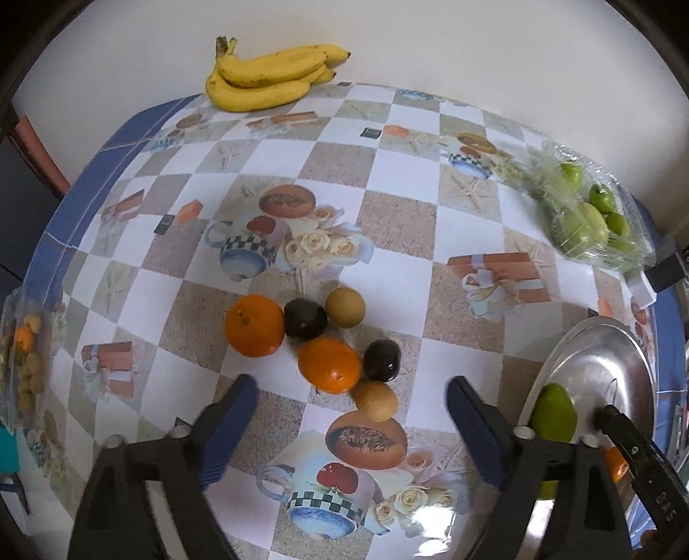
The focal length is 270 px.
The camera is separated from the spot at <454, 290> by 19 centimetres.
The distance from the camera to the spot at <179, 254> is 20 centimetres.
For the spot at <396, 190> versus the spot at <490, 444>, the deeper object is the spot at <396, 190>.
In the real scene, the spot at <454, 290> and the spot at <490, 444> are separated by 14 centimetres, point to point.
